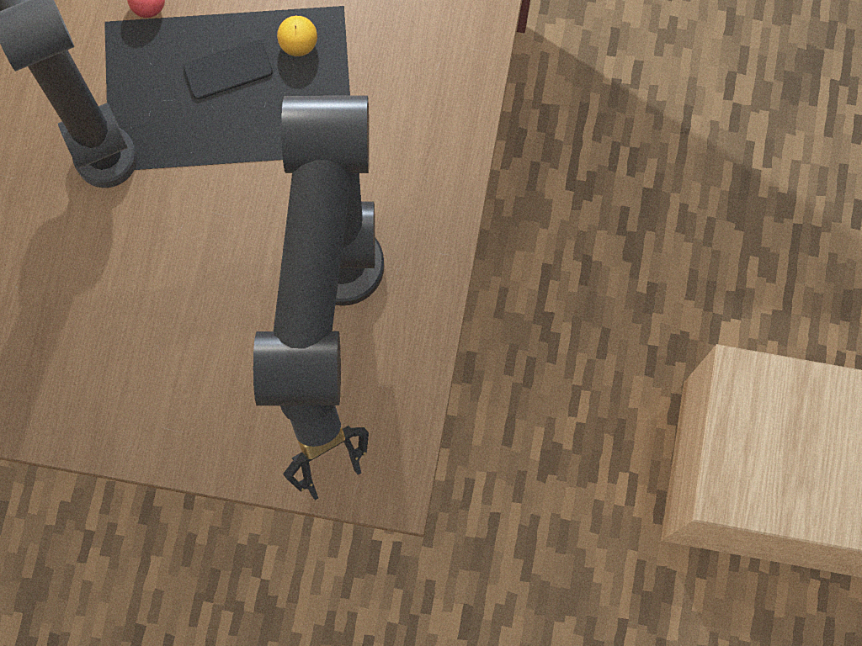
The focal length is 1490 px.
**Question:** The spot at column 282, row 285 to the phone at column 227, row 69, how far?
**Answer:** 0.70 metres

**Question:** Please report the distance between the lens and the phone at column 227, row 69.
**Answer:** 2.65 metres

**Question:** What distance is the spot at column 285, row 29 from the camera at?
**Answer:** 2.61 metres

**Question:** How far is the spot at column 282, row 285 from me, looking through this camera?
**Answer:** 2.09 metres

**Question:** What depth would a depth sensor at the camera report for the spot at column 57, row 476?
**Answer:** 3.35 metres

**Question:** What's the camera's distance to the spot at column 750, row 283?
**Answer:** 3.47 metres

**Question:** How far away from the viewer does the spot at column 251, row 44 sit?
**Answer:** 2.66 metres

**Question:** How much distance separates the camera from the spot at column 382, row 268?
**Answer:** 2.54 metres

